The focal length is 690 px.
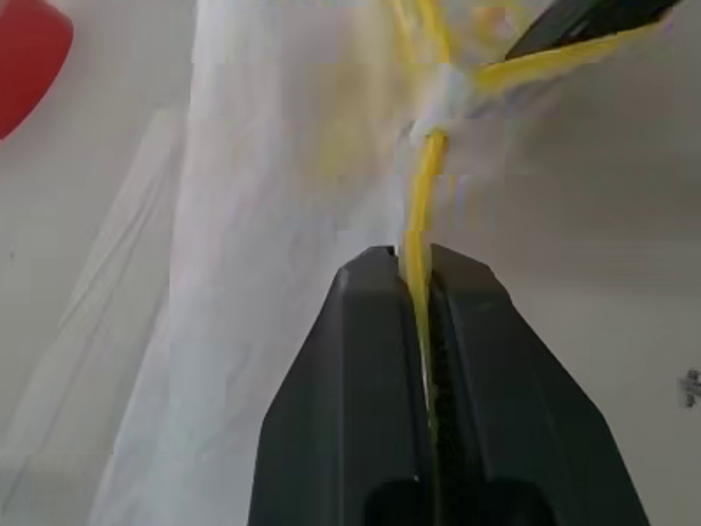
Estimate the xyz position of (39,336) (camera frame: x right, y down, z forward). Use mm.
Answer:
(-126, 30, 279)

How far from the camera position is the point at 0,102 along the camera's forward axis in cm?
38.9

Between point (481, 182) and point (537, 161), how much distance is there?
0.051 ft

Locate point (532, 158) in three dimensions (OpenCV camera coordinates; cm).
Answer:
(4.8, -2.8, 18.1)

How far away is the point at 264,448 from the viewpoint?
6.6 cm

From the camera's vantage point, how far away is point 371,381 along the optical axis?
2.66 inches

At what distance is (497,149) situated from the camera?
0.615 feet

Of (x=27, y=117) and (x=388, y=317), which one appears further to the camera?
(x=27, y=117)

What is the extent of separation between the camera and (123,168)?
0.990ft

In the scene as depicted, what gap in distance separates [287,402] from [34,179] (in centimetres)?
32.8

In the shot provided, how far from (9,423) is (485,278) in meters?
0.240

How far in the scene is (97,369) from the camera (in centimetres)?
24.7

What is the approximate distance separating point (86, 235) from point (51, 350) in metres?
0.052

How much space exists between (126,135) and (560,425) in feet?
0.941

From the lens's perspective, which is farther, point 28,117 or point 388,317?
point 28,117

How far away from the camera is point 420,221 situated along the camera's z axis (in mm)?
91

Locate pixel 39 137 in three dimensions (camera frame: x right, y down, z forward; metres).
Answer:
(-0.173, -0.070, 0.374)

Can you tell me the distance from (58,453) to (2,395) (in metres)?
0.053

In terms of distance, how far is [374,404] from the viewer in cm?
6.6

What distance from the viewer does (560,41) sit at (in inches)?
5.51
